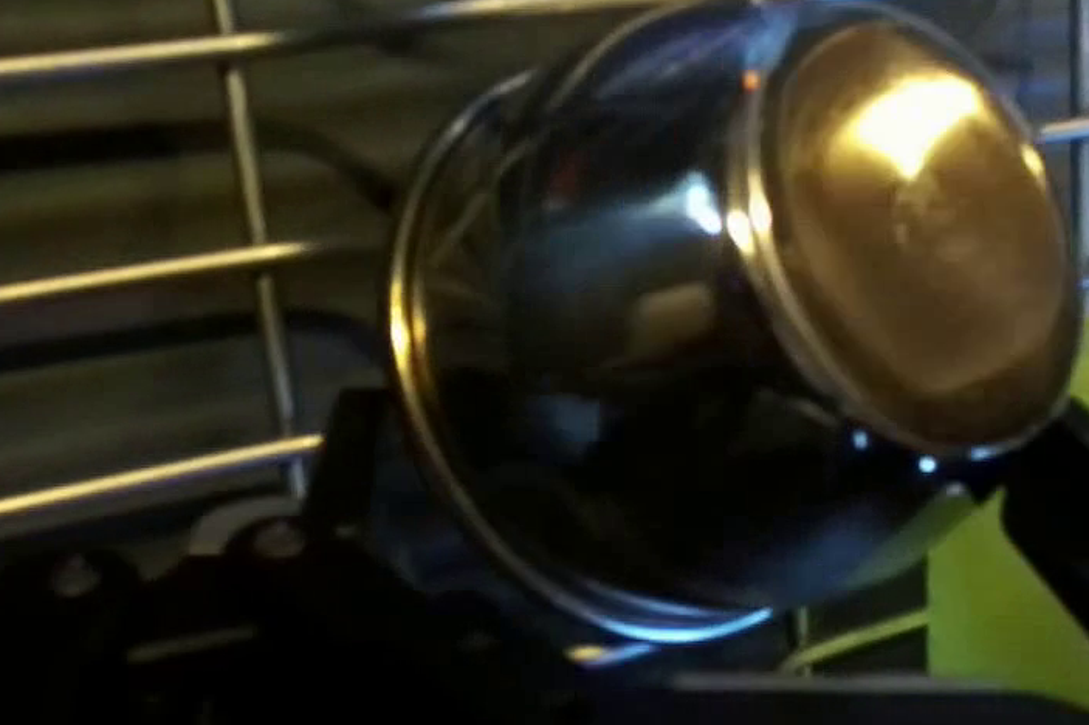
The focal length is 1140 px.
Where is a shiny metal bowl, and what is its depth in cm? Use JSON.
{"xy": [733, 287], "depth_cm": 11.7}
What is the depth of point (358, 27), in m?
0.175
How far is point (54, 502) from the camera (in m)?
0.169
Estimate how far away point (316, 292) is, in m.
0.195
